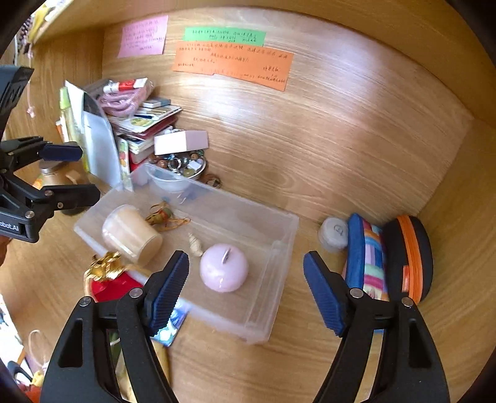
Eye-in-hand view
Can I get the width of the pink apple-shaped candle in metres? Digits only.
Answer:
0.060
